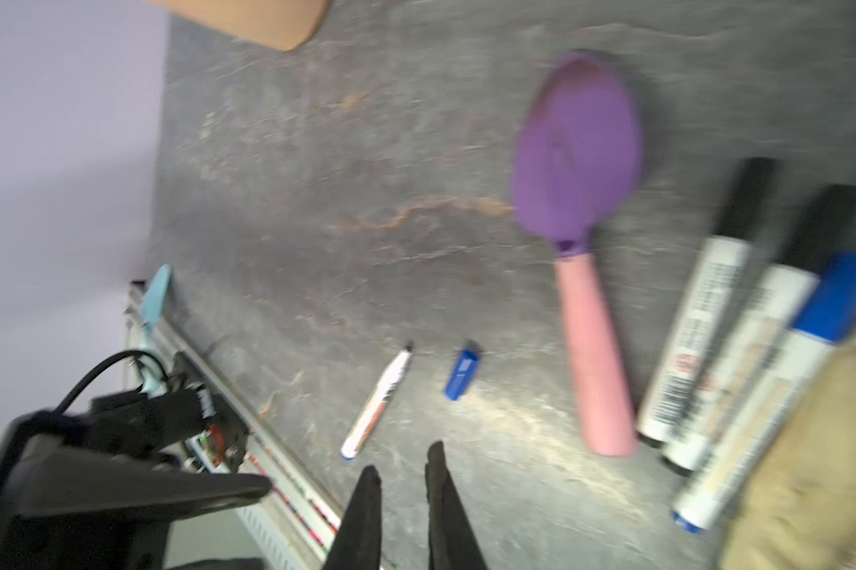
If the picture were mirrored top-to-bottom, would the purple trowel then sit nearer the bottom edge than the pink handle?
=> yes
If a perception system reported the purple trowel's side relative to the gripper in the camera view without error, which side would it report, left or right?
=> right
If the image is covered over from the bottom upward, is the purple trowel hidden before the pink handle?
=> no
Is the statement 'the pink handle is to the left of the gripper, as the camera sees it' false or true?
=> false
